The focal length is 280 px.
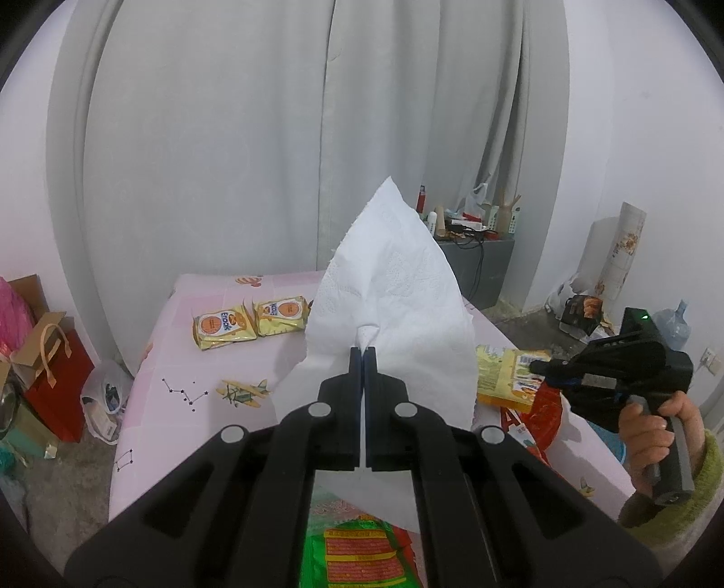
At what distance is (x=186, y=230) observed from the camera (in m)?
0.797

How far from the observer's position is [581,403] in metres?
0.211

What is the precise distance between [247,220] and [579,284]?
6.274 ft

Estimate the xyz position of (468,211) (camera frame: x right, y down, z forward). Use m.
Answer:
(0.554, -0.405, 1.348)

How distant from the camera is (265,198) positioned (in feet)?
2.791

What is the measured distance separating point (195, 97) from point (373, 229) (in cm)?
87.8

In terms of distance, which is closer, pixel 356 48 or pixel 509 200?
pixel 356 48

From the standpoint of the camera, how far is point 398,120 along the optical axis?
35.07 inches

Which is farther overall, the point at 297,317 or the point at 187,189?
the point at 187,189

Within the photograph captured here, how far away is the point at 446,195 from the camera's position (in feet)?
4.300

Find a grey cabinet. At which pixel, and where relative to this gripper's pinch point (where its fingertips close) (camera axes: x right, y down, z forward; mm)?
(475, 262), offset (511, -152, 1056)

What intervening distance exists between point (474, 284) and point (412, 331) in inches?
48.60

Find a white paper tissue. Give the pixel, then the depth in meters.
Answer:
(393,289), 0.135 meters

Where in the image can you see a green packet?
[357,556]

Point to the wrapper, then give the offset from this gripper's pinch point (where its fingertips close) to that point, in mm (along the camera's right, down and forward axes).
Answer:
(502, 377), offset (144, 57, 120)

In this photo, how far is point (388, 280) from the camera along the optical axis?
13.5 cm

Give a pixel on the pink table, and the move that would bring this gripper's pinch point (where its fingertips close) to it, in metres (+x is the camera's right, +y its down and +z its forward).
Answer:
(190, 362), offset (-0.251, 0.072, 0.211)

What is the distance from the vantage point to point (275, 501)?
0.044 meters

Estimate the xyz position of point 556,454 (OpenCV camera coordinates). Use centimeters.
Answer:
(23.6, 20.2, 23.2)

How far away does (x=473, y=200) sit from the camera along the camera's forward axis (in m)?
1.315

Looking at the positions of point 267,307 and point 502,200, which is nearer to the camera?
point 267,307

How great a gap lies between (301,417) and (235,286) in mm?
539
